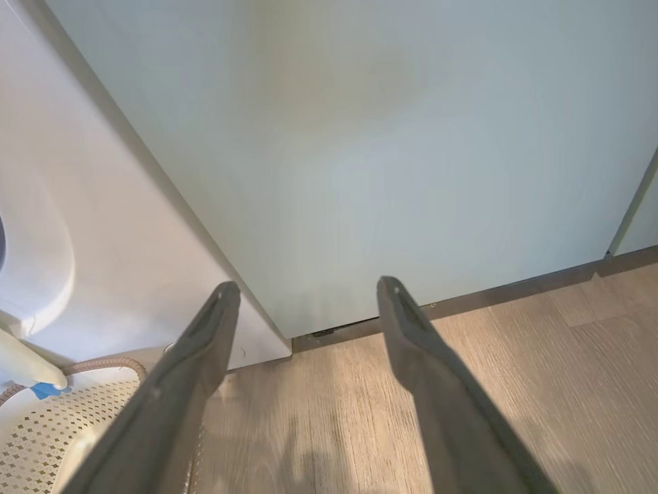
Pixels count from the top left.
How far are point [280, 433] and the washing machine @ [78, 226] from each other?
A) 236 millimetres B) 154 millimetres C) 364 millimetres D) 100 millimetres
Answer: C
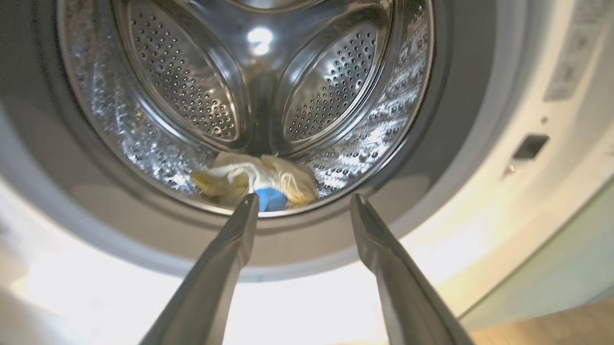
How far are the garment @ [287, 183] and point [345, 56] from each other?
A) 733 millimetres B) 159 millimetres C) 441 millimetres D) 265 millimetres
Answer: D
